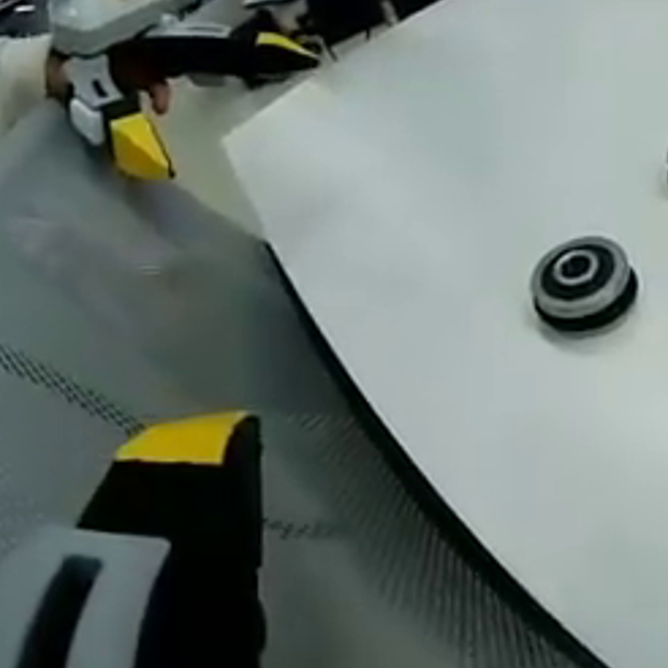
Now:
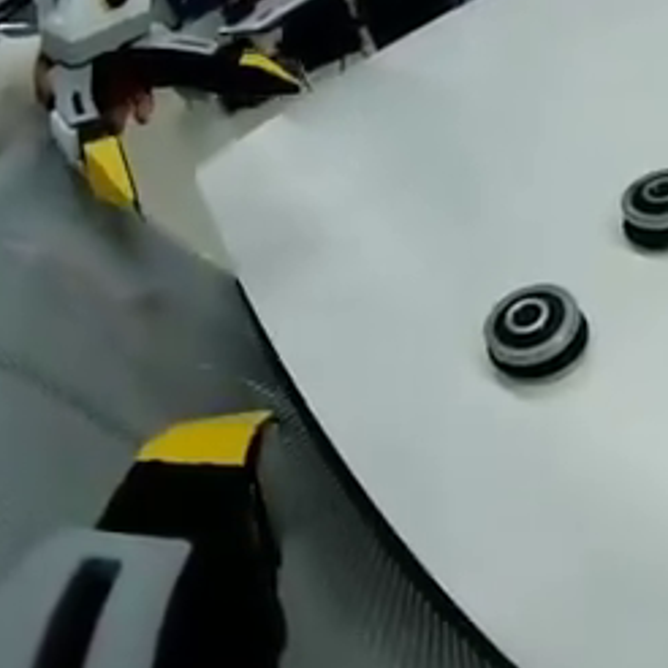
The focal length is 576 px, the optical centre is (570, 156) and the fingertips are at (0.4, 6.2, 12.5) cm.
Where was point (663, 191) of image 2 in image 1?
out of view
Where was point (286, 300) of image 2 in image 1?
[319, 262]
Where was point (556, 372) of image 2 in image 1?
[604, 326]
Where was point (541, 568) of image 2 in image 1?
[591, 531]
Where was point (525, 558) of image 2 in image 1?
[574, 520]
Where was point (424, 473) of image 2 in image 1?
[467, 433]
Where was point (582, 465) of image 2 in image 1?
[633, 422]
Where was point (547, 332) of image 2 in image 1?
[595, 285]
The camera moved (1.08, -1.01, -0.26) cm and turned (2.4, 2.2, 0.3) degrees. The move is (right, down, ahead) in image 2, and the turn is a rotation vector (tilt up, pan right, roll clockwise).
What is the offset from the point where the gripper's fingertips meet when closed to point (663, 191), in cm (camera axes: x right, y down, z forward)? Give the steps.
Same point in image 1: out of view, so can't triangulate
Depth: about 28.3 cm
Right of the camera = (x - centre x) * depth / focal length = (663 - 570) * 28.3 / 576 = 4.6 cm
Down from the camera = (y - centre y) * depth / focal length = (191 - 156) * 28.3 / 576 = 1.7 cm
From the fingertips = (right, down, depth) - fingertips = (4.6, 1.7, 28.3) - (0.4, 6.2, 12.5) = (4.2, -4.5, 15.8) cm
Between the fingers? no
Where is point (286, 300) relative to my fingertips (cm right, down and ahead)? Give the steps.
Same point in image 1: (319, 262)
Lens distortion: too large to triangulate
Depth: about 32.2 cm
Right of the camera: about -17.8 cm
Down from the camera: about 9.0 cm
From the fingertips = (right, down, depth) - fingertips = (-17.8, 9.0, 32.2) - (0.4, 6.2, 12.5) = (-18.2, 2.8, 19.7) cm
Between the fingers? no
